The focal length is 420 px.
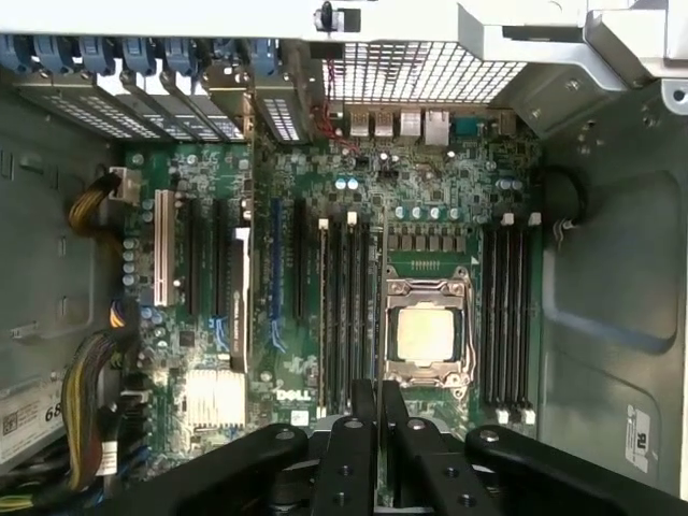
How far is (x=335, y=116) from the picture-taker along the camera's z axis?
0.301 meters

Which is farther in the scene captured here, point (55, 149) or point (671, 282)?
point (55, 149)

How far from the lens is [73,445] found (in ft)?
0.811

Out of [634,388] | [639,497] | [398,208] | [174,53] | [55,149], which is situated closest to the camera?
[639,497]

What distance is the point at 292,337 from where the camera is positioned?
32.7 centimetres

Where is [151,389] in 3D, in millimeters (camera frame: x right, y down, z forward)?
(-149, 98, 325)

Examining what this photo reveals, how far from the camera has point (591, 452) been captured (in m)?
0.261

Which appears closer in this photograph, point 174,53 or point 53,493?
point 174,53

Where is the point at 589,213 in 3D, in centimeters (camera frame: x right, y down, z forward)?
(16.0, -3.2, 27.3)

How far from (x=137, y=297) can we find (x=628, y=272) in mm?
330

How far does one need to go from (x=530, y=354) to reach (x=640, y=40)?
223mm

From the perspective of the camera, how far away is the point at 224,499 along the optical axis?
83 millimetres

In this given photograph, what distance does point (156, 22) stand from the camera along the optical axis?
171mm

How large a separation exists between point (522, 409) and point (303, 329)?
17.6 centimetres

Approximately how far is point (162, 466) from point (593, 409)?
1.020ft

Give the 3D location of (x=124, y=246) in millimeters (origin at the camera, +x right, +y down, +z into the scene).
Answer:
(-165, -12, 318)

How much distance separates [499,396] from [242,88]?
28.0cm

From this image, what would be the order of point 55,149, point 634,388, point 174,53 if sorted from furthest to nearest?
point 55,149 > point 634,388 > point 174,53

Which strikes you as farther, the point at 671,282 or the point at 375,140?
the point at 375,140

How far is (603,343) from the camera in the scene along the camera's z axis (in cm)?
25.4

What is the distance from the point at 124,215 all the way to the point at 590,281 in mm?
335

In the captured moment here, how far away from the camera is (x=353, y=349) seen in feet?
1.061

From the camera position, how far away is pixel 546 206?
0.320 meters
